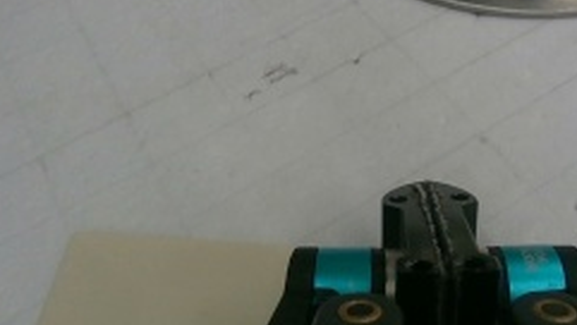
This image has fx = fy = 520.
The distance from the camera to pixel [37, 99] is 15.7 cm.
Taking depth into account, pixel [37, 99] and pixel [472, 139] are 11.9 cm apart.
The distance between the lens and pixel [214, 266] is 11.8 cm.
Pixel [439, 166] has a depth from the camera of 12.0 cm.
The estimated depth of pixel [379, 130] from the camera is 13.0 cm.
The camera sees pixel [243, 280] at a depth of 11.4 cm.
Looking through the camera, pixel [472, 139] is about 12.3 cm away.
